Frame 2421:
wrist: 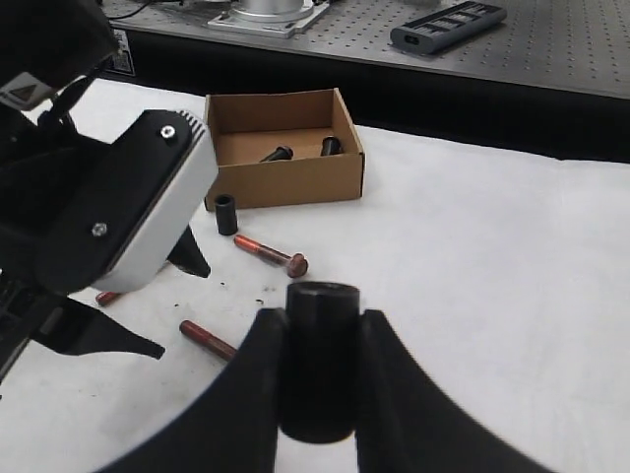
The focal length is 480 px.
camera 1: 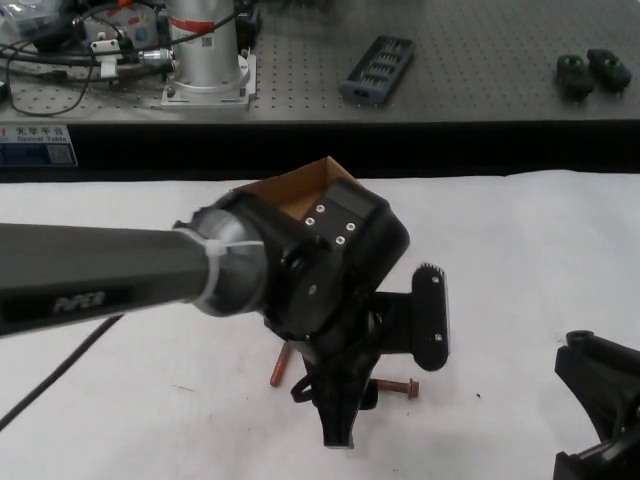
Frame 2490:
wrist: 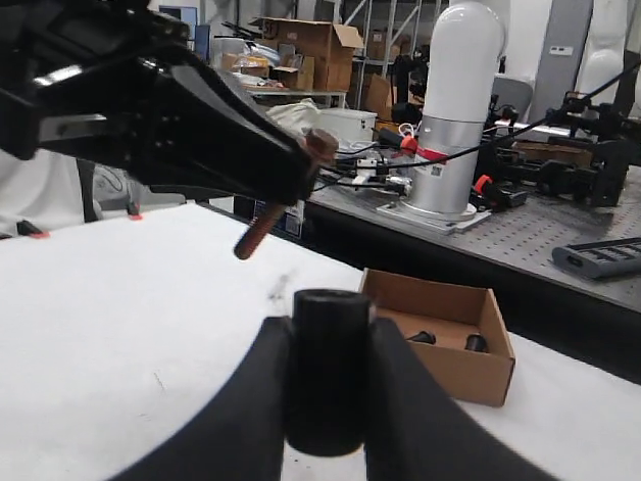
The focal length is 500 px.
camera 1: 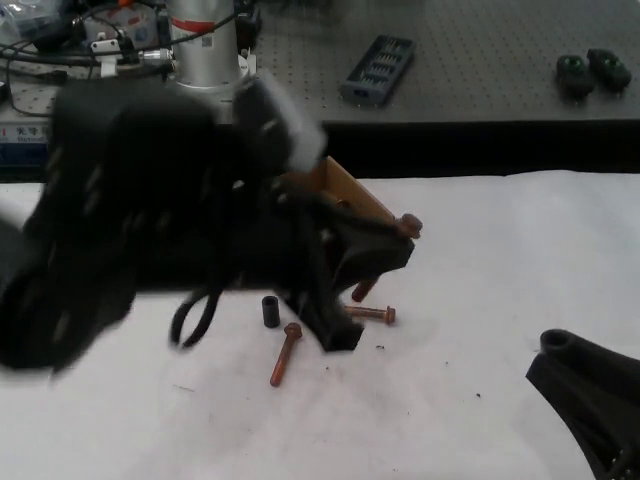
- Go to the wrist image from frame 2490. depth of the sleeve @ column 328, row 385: 109 millimeters
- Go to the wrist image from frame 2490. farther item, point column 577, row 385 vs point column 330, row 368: Point column 577, row 385
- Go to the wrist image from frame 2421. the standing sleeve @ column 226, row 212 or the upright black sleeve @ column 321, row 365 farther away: The standing sleeve
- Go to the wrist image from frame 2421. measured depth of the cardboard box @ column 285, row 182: 443 millimeters
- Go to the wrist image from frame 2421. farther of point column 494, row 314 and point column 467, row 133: Point column 467, row 133
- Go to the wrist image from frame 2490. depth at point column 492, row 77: 707 millimeters
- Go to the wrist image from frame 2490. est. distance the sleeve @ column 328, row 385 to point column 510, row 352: 401 millimeters
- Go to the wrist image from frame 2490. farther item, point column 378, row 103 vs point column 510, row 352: Point column 378, row 103
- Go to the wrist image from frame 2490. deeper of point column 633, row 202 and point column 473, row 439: Point column 633, row 202
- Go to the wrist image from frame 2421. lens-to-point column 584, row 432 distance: 289 millimeters
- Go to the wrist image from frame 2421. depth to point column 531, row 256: 411 millimeters
